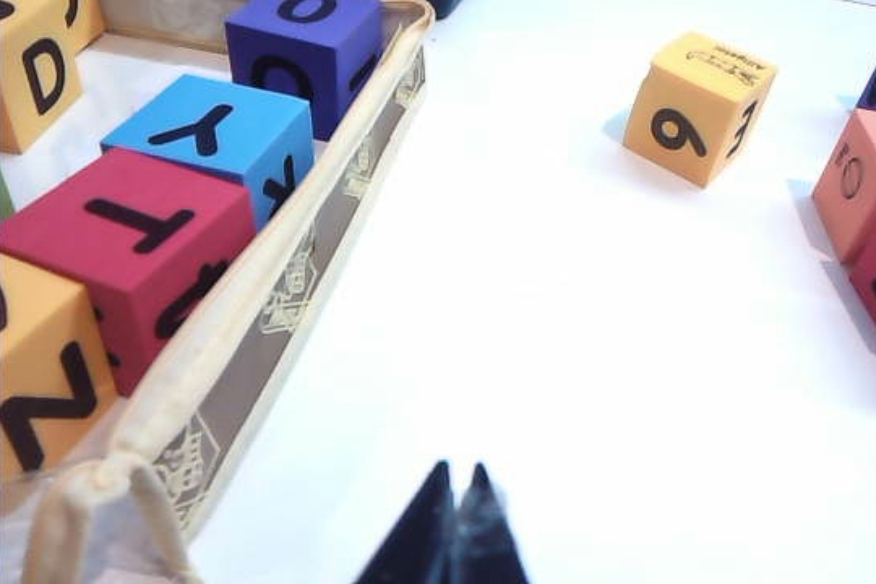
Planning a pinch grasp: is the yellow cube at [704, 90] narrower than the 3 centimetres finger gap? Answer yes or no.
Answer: no
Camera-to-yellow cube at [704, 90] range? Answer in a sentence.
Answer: The yellow cube at [704, 90] has a depth from the camera of 33.5 centimetres.
